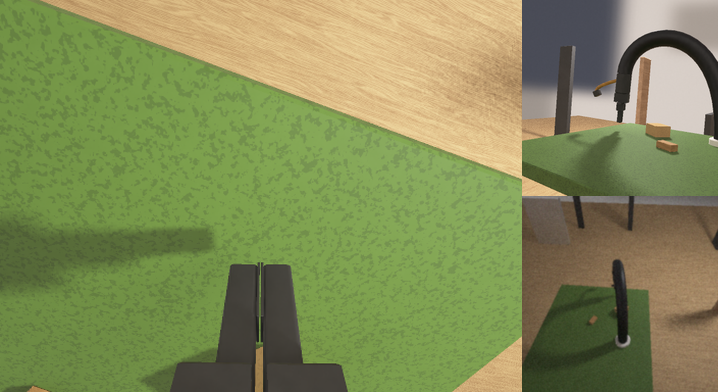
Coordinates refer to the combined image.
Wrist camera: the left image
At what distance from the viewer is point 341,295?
0.619 feet

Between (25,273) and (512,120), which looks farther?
(512,120)

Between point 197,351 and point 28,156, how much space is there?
18.4 centimetres

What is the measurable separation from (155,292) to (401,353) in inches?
8.33

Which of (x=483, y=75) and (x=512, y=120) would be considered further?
(x=512, y=120)

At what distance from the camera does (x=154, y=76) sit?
119 millimetres

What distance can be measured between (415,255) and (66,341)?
27.2 centimetres

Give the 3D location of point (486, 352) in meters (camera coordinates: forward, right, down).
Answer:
(0.225, 0.196, 0.136)

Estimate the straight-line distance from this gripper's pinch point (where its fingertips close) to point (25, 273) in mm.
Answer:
162

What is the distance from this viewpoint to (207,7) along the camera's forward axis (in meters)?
0.677

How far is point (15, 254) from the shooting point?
0.165 metres

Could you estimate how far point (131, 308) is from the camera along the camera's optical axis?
7.51 inches

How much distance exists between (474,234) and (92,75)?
0.232m

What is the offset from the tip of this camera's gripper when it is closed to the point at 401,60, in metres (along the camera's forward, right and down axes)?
(0.611, 0.405, -0.428)

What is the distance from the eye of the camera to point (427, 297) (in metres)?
0.191

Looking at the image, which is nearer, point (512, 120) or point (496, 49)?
point (496, 49)

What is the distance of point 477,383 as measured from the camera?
156.2cm

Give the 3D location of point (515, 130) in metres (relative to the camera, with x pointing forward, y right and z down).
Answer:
(0.844, 0.828, -0.214)

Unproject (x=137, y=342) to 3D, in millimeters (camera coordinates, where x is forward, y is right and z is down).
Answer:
(209, -99, 118)

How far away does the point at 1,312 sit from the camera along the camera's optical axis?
190 millimetres

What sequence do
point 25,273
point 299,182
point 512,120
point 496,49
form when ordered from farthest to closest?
point 512,120 → point 496,49 → point 25,273 → point 299,182

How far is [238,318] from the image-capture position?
10.1 centimetres

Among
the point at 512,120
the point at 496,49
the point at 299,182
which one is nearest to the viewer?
the point at 299,182

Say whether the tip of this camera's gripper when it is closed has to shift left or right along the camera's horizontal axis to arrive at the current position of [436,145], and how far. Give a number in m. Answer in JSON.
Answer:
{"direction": "right", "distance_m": 0.586}

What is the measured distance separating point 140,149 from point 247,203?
0.064m

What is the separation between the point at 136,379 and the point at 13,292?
12.6cm
